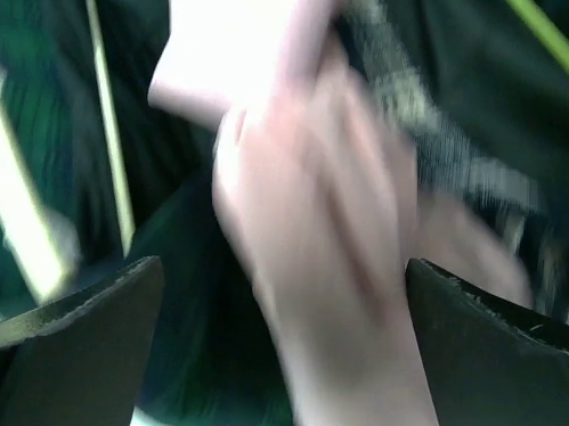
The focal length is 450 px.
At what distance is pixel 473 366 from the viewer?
0.094 m

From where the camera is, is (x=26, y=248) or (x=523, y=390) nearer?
(x=523, y=390)

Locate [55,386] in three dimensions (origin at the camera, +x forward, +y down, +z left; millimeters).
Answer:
(80, 31, 41)

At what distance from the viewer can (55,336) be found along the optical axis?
0.079 meters

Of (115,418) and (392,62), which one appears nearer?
(115,418)

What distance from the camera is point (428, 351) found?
0.127 meters

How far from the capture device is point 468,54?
25.3 cm

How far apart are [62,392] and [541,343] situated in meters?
0.083

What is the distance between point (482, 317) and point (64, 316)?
83 mm

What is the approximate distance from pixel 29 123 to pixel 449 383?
0.269 metres

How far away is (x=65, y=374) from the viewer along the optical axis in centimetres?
8.3

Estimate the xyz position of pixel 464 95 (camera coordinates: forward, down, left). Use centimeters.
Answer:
(25.2, -6.6, -10.1)

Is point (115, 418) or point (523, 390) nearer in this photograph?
point (523, 390)

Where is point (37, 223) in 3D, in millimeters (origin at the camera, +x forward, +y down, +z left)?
(177, 4, 98)

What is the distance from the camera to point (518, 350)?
76 mm

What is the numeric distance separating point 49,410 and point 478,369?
8.2cm

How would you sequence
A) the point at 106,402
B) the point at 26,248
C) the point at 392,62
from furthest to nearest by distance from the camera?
1. the point at 392,62
2. the point at 26,248
3. the point at 106,402

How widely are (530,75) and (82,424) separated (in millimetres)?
250

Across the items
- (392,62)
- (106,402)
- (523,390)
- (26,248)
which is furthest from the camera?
(392,62)

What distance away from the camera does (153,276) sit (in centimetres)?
13.5

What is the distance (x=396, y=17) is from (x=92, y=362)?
10.11 inches

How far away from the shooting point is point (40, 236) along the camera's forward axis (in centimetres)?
17.6

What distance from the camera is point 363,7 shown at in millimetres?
277
